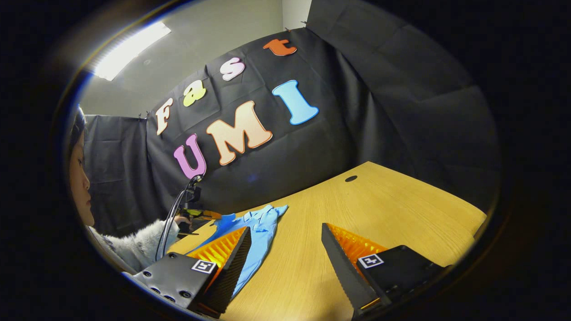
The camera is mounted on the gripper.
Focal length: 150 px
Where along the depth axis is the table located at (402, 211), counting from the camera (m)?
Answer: Roughly 0.200 meters.
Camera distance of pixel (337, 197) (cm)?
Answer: Maybe 44.3 centimeters.
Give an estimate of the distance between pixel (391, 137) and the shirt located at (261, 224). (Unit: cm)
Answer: I'd say 81.6 centimeters.
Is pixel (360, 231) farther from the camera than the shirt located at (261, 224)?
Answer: No
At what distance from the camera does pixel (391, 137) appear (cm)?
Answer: Its depth is about 65.3 centimeters.
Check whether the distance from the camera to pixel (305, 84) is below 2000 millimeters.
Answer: Yes
